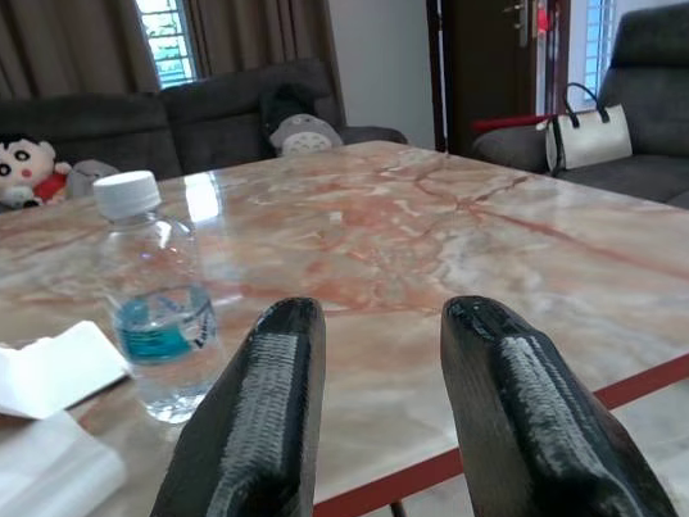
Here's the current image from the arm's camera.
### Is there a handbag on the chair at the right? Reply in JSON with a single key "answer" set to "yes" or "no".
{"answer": "yes"}

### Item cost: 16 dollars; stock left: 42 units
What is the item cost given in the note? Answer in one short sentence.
The item cost is 16 dollars.

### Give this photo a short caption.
Gripper at a living room table

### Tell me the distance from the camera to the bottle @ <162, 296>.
253 millimeters

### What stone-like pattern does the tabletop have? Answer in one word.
Marbled

